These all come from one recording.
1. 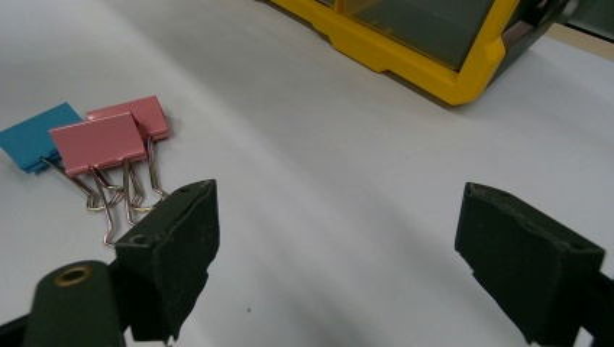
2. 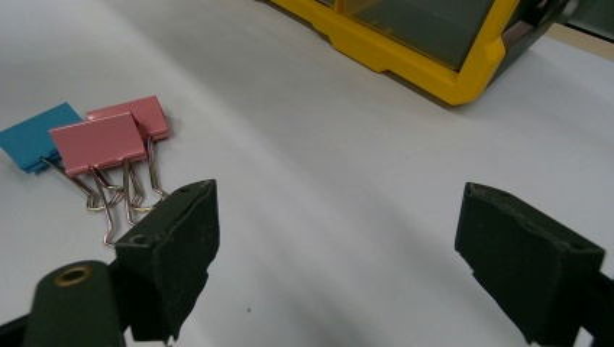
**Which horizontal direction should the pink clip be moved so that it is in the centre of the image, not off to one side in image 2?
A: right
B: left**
A

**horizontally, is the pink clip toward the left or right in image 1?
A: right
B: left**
B

